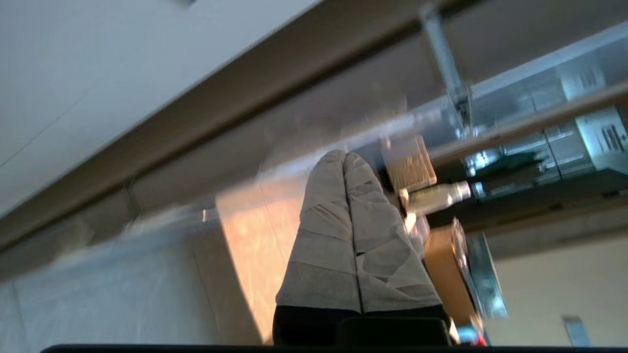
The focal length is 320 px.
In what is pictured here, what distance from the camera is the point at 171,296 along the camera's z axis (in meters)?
1.279

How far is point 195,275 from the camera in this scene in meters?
1.402

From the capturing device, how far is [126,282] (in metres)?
1.159

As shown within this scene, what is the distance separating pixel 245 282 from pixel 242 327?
21.4 cm

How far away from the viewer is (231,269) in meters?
1.582

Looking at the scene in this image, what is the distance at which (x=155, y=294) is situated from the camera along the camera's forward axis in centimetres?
123.1

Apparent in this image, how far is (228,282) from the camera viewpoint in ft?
5.053

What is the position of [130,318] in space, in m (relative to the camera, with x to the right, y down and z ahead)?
(-0.631, 0.496, 1.125)

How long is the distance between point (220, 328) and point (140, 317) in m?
0.362

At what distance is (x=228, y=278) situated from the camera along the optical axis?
155.1 cm

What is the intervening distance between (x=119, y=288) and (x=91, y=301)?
9.4 cm

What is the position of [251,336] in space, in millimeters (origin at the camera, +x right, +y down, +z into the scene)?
(-280, 752, 1517)

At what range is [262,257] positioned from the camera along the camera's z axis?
179.8cm

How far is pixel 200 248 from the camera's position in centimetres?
147.4

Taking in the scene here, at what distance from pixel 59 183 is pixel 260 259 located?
142.6 cm

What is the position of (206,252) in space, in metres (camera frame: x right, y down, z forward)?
(-0.488, 0.349, 1.499)
